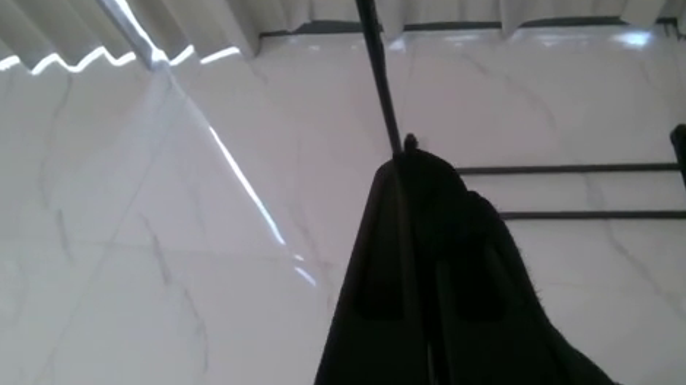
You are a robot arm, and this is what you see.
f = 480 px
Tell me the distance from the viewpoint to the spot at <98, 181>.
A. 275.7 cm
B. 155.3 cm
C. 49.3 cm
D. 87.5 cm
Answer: B.
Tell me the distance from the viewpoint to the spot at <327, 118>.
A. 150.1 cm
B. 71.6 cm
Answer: A.
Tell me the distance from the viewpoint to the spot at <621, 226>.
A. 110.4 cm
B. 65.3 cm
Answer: A.
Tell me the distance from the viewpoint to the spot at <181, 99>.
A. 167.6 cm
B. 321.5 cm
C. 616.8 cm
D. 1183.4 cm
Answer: A.
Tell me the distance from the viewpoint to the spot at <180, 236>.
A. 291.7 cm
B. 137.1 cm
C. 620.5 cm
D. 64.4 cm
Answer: B.
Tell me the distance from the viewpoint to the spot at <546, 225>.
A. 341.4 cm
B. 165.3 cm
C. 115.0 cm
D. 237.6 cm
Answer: C.
